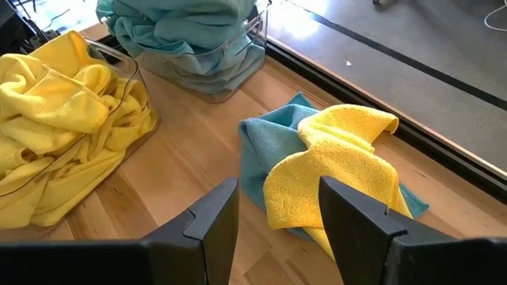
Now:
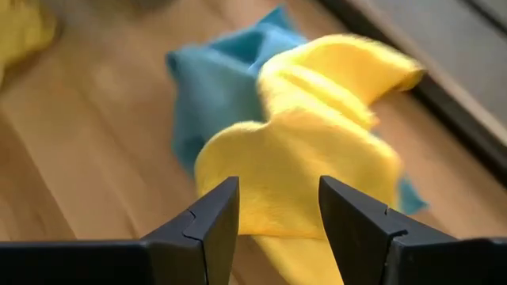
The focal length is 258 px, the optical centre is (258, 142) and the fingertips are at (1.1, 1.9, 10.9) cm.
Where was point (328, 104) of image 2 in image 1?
[343, 139]
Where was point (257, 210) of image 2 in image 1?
[308, 210]
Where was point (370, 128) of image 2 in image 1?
[373, 152]
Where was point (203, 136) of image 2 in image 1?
[266, 170]
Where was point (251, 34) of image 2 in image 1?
[286, 108]
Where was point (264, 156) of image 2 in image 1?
[309, 171]
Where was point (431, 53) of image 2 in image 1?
[405, 110]
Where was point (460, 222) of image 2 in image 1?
[459, 218]
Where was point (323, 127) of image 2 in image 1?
[343, 150]
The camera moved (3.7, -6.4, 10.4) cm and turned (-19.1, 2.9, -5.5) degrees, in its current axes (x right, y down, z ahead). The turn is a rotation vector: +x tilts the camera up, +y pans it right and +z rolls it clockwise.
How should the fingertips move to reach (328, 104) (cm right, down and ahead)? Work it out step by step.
Same point in image 1: (343, 139)
Lens distortion: small
With the camera's turn undone = (343, 139) rotated by (19.1, -2.9, 5.5) degrees = (337, 58)
Shift in y = 58 - 104 = -46 px
Pixels from centre = 58 - 142 = -84 px
Depth = (focal length * move down - pixels from centre * move ahead) / shift = (258 * (-6.4) - (-84) * 10.4) / (-46) = (-1651.2 - (-873.6)) / (-46) = -777.6 / (-46) = 16.9 cm
Right of the camera = (x - centre x) * depth / focal length = (328 - 258) * 16.9 / 258 = 4.6 cm
Down from the camera = (y - centre y) * depth / focal length = (104 - 142) * 16.9 / 258 = -2.5 cm
From the fingertips = (right, down, depth) - fingertips = (4.6, -2.5, 16.9) - (1.1, 1.9, 10.9) = (3.5, -4.4, 6.0) cm
Is that point where the fingertips would close? no
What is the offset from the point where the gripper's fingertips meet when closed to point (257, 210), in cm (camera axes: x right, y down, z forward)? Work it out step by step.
Same point in image 1: (308, 210)
Lens distortion: small
With the camera's turn undone = (308, 210) rotated by (19.1, -2.9, 5.5) degrees = (291, 126)
Shift in y = 126 - 210 = -84 px
Pixels from centre = 126 - 142 = -16 px
Depth = (focal length * move down - pixels from centre * move ahead) / shift = (258 * (-6.4) - (-16) * 10.4) / (-84) = (-1651.2 - (-166.4)) / (-84) = -1484.8 / (-84) = 17.7 cm
Right of the camera = (x - centre x) * depth / focal length = (257 - 258) * 17.7 / 258 = -0.1 cm
Down from the camera = (y - centre y) * depth / focal length = (210 - 142) * 17.7 / 258 = 4.7 cm
From the fingertips = (right, down, depth) - fingertips = (-0.1, 4.7, 17.7) - (1.1, 1.9, 10.9) = (-1.2, 2.8, 6.8) cm
Is that point where the fingertips would close? no
